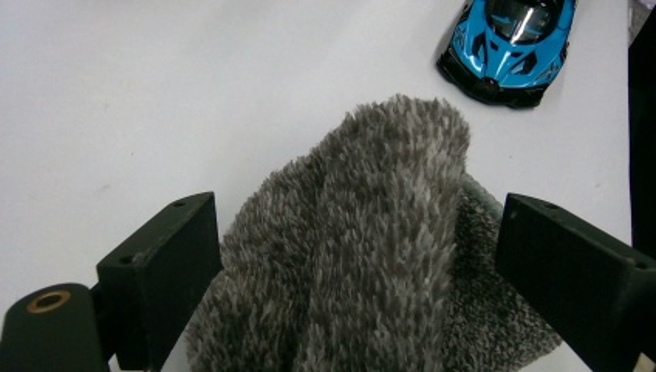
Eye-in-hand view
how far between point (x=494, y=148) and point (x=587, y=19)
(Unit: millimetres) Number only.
156

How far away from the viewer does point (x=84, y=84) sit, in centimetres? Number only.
19.6

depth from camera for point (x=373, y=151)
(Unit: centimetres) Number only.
9.2

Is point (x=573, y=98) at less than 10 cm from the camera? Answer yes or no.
no

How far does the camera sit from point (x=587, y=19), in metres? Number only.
0.251

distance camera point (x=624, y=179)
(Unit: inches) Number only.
7.4

